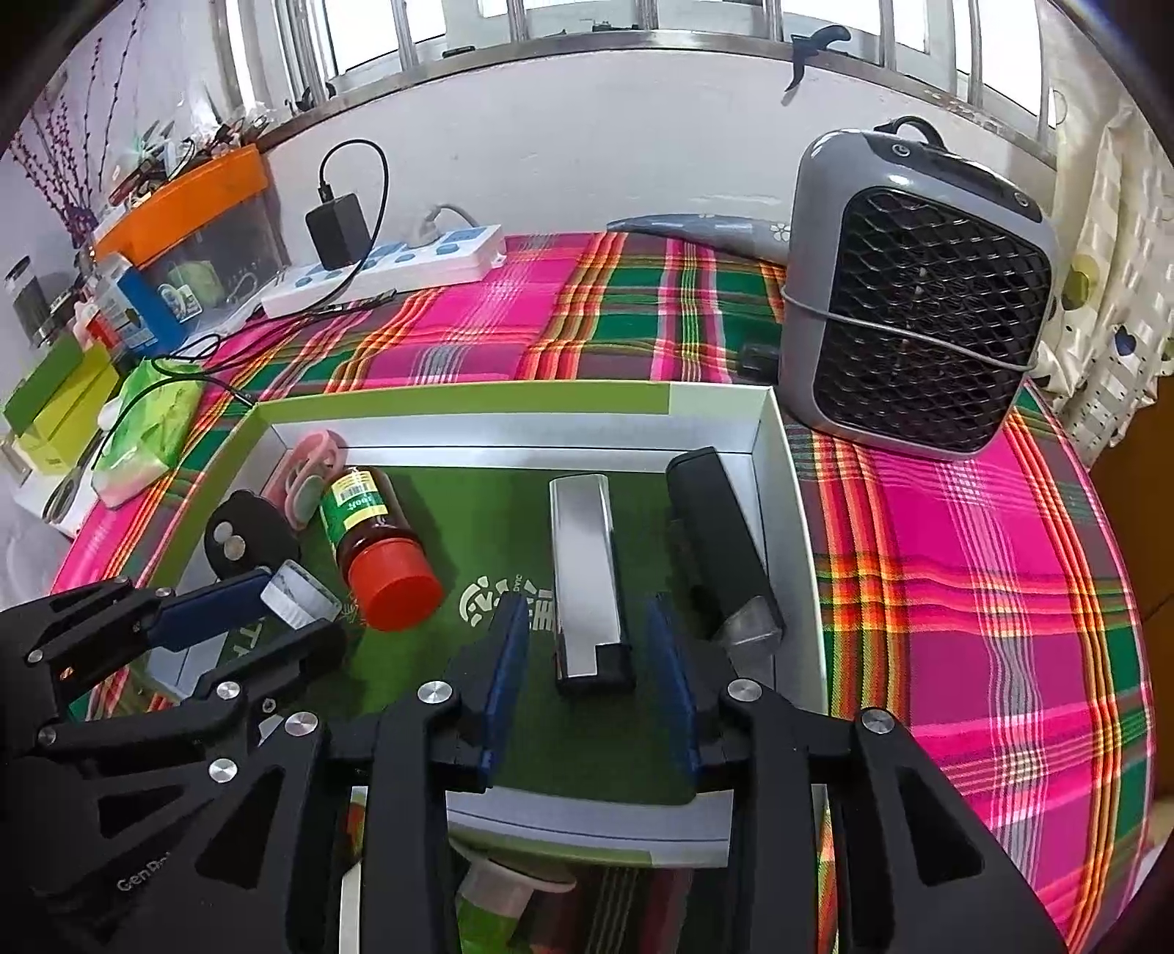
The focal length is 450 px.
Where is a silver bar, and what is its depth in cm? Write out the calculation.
Position in the image: (587, 579)
Edges: (554, 586), (615, 582)
Apparent size = sqrt((615 - 554)**2 + (586 - 582)**2) = 61 px
Actual size ~ 1.9 cm
Depth = focal length * actual size / apparent size = 450 * 1.9 / 61 = 14.0 cm
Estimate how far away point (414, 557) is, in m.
0.130
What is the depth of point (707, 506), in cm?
13.1
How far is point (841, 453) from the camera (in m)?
0.171
